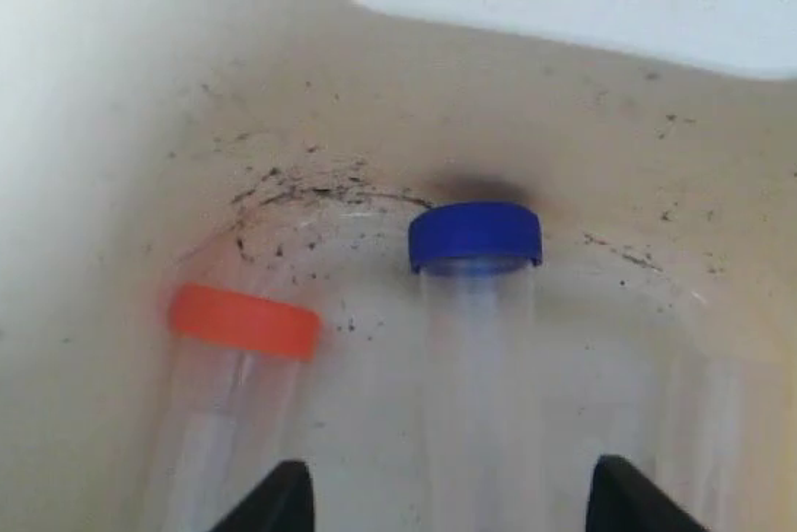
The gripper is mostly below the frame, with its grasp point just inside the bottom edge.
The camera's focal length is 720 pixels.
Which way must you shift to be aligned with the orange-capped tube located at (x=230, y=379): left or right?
Confirmed: left.
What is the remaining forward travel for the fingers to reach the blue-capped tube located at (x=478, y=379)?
The blue-capped tube located at (x=478, y=379): 2.7 in.
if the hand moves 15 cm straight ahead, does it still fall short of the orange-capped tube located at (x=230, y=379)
no
